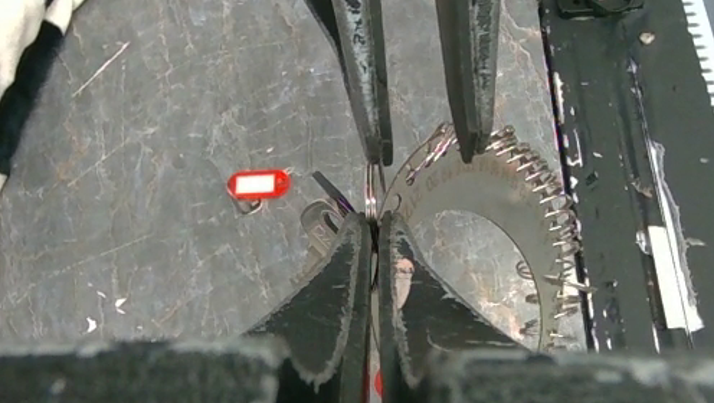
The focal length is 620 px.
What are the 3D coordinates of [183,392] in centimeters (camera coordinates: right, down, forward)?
(-0.9, 1.0, 3.4)

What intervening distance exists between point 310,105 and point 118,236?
18.1 centimetres

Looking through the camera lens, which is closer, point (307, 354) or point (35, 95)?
point (307, 354)

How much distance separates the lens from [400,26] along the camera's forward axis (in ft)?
1.723

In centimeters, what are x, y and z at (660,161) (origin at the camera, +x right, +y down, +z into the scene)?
(22.0, -2.9, 44.0)

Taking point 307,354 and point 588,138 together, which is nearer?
point 307,354

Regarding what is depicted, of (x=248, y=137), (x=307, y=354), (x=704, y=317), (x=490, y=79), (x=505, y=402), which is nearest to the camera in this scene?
(x=505, y=402)

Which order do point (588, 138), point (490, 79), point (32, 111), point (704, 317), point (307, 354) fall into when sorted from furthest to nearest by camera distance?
point (32, 111) > point (588, 138) > point (704, 317) > point (490, 79) > point (307, 354)

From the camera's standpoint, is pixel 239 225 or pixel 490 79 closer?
pixel 490 79

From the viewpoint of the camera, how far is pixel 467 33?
110 millimetres

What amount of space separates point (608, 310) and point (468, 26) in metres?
0.351

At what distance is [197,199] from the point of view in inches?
19.51

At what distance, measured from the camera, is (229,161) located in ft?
1.653

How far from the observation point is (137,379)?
0.034 metres

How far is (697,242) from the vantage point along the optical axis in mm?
415

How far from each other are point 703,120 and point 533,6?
0.539 feet

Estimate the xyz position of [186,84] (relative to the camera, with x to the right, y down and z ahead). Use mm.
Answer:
(-147, -102, 539)

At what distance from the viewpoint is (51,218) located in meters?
0.511

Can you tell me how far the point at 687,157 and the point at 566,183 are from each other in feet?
0.290

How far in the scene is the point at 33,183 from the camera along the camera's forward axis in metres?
0.527

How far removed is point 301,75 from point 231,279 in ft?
0.586

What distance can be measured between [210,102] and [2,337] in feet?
0.772

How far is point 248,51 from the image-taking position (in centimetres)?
54.2
